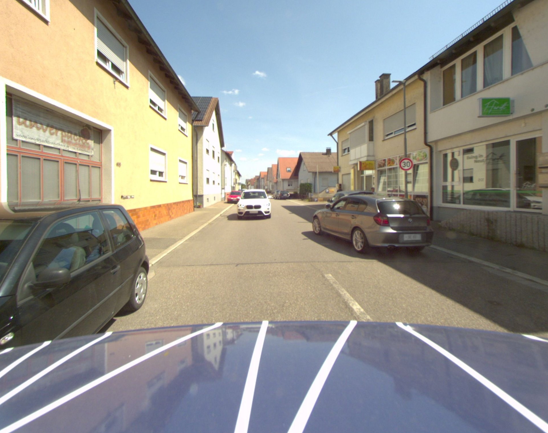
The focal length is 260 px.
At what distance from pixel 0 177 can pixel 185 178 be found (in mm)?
12058

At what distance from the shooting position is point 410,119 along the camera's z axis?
12963 millimetres

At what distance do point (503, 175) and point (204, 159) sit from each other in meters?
26.0

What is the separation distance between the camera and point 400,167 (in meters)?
11.8

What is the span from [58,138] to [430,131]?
12.8 m

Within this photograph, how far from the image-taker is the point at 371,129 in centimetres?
1941

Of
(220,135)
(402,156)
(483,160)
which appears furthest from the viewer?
(220,135)

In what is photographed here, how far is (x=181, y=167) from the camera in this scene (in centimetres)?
1496

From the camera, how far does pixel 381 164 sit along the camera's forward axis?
16.1 m

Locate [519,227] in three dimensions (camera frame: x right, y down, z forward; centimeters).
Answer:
(628, 24, 695)

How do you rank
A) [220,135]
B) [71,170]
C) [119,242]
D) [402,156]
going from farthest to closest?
[220,135], [402,156], [71,170], [119,242]

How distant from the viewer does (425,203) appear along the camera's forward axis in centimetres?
1217

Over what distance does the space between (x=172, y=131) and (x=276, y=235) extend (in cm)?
795

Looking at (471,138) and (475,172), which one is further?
(475,172)

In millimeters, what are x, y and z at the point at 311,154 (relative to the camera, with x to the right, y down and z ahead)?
(6316, -10443, 43264)

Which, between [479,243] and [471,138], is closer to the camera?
[479,243]

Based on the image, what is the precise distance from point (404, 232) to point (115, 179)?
26.1 ft

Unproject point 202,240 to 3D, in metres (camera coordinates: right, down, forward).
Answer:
(-2.45, 0.81, 8.94)

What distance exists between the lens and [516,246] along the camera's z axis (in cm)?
711

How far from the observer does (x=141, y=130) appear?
30.5ft

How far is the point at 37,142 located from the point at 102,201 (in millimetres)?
2525

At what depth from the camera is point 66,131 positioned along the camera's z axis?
589 centimetres

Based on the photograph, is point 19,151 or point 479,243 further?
point 479,243
